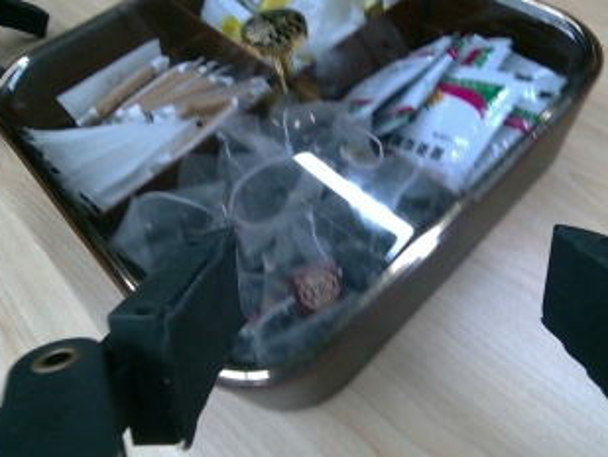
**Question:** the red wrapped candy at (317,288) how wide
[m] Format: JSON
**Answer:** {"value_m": 0.019}

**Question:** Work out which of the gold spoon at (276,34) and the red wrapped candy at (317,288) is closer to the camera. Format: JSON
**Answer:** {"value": "red wrapped candy"}

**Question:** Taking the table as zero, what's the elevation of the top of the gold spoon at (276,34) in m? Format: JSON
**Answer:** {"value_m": 0.084}

